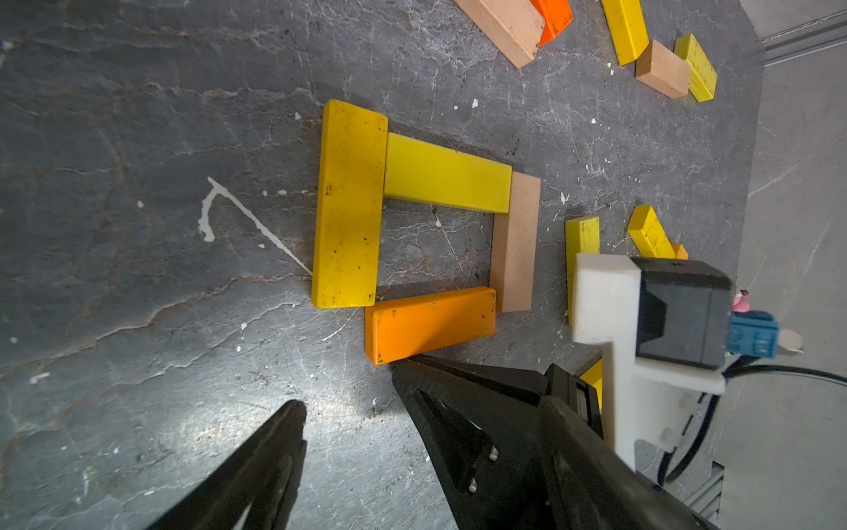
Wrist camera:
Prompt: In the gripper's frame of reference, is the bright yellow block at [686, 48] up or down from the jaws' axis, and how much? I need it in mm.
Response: Move 128mm up.

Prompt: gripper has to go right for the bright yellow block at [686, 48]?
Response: Yes

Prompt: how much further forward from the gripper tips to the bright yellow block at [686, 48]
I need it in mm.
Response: Close to 313mm.

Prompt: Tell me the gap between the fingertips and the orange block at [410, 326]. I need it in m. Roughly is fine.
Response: Roughly 0.07m.

